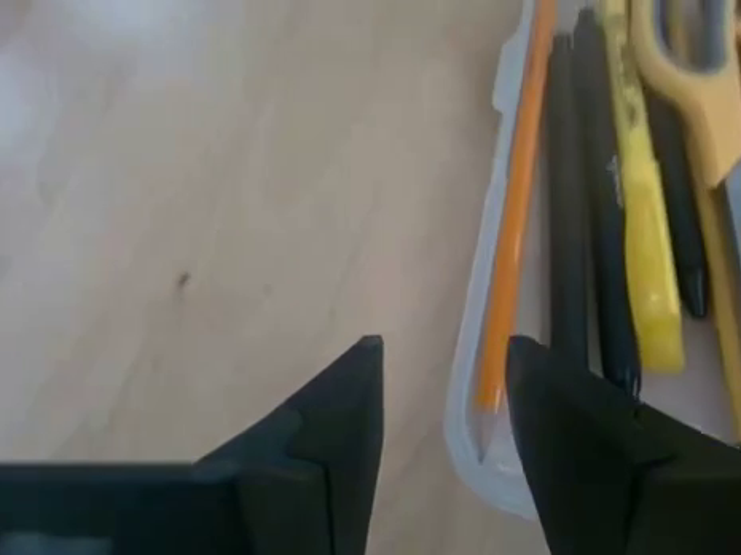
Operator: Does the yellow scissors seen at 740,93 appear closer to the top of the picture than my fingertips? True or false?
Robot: True.
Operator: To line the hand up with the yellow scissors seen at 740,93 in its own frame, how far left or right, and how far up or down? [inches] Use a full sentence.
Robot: In the gripper frame, pointing the fingers straight at the yellow scissors seen at 740,93 calls for a shift of 3.4 inches to the right and 2.2 inches up.
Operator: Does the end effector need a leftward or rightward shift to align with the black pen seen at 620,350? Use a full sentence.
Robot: The black pen seen at 620,350 lies to the gripper's right.
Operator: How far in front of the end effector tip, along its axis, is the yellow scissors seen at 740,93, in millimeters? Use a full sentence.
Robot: The gripper's remaining advance to be level with the yellow scissors seen at 740,93 is 57 millimeters.
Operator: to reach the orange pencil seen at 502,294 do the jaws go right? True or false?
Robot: true
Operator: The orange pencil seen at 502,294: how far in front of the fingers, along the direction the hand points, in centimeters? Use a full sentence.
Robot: For the fingertips to be even with the orange pencil seen at 502,294, the arm must advance 2.4 centimeters.
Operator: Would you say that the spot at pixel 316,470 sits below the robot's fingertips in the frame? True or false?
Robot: True.
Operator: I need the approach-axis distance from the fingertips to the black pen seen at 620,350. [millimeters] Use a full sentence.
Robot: The forward distance from the fingertips along the approach axis to the black pen seen at 620,350 is 14 millimeters.
